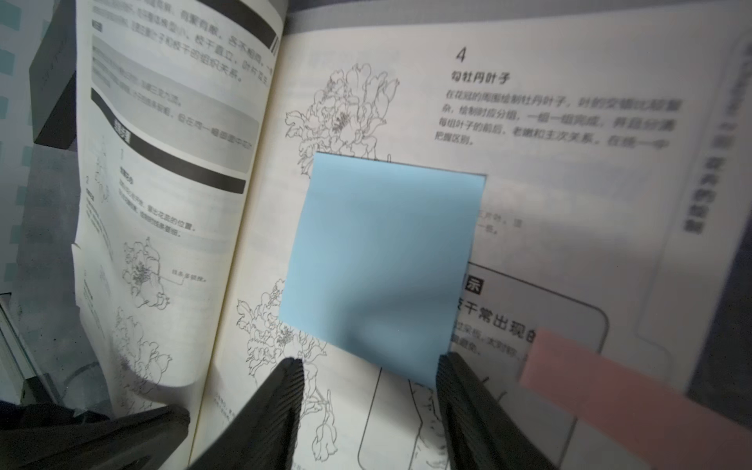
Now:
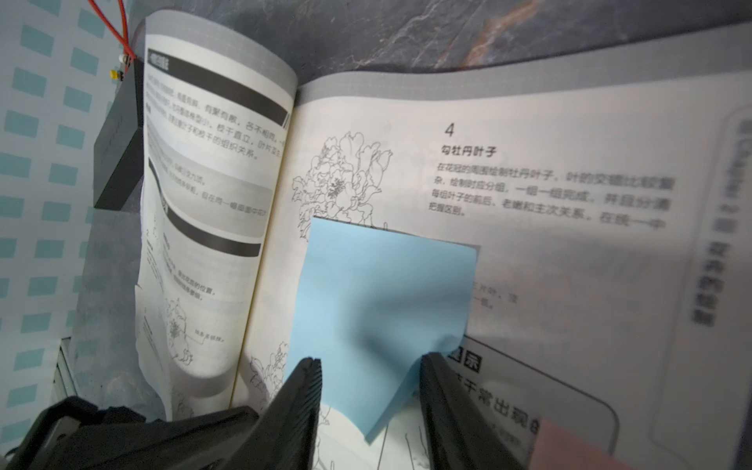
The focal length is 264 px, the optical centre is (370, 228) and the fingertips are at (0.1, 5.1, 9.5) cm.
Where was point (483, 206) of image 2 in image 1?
[493, 134]
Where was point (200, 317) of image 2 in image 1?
[178, 256]
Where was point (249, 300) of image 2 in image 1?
[234, 241]
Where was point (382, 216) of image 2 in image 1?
[386, 148]
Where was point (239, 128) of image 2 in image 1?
[220, 42]
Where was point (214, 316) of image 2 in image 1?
[194, 254]
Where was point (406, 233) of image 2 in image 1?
[411, 164]
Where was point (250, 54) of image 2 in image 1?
out of view
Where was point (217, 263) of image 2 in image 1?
[197, 196]
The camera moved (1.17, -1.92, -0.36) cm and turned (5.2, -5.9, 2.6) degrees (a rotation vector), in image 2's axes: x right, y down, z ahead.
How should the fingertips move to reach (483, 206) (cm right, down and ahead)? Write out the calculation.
In image 1: (493, 134)
Lens distortion: small
With the camera's turn undone = (493, 134) rotated by (-5.2, 5.9, -2.6) degrees = (520, 150)
Disparity in y = 150 - 206 = -56 px
Pixels from centre = 150 - 228 = -78 px
Depth = (focal length · move down - pixels from centre · move ahead) / disparity = (264 · (-1.92) - (-78) · (-0.36)) / (-56) = (-506.88 - 28.08) / (-56) = -534.96 / (-56) = 9.6 cm
Right of the camera = (x - centre x) · depth / focal length = (483 - 370) · 9.6 / 264 = 4.1 cm
Down from the camera = (y - centre y) · depth / focal length = (206 - 228) · 9.6 / 264 = -0.8 cm
Offset = (right, down, depth) - fingertips = (4.1, -0.8, 9.6) - (0.1, 5.1, 9.5) = (4.0, -5.9, 0.1) cm
Would closing now pinch that exact spot? no
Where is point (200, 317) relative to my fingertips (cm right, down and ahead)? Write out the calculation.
In image 1: (178, 256)
Lens distortion: small, but non-square pixels can throw off triangulation
Depth ≈ 14.4 cm
Right of the camera ≈ -9.3 cm
Down from the camera ≈ 4.6 cm
Offset = (right, down, depth) - fingertips = (-9.3, 4.6, 14.4) - (0.1, 5.1, 9.5) = (-9.4, -0.5, 4.9) cm
Would closing now pinch that exact spot? no
